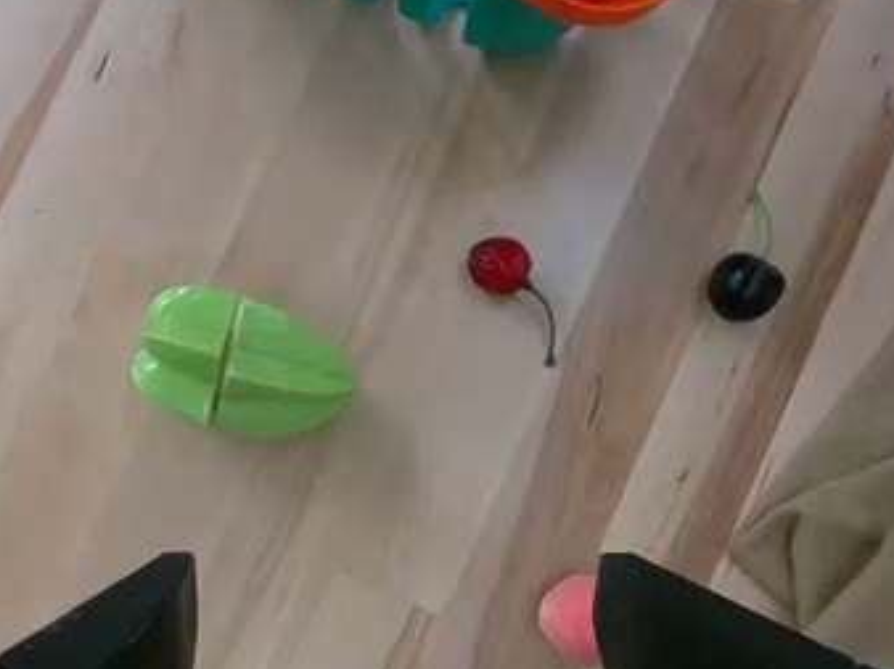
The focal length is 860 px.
Q1. Which gripper-frame move puts the fingers right at the red cherry near (x=498, y=260)? Tell me briefly.
A1. That's 49 mm to the right, 13 mm up and 225 mm forward.

Q2. how far r the fingers from the light green ridged fruit near (x=239, y=371)
Tell me briefly.
A2. Roughly 191 mm.

Q3. The distance from the gripper fingertips to the pink ball near (x=569, y=601) is what? Tell me briefly.
A3. 214 mm.

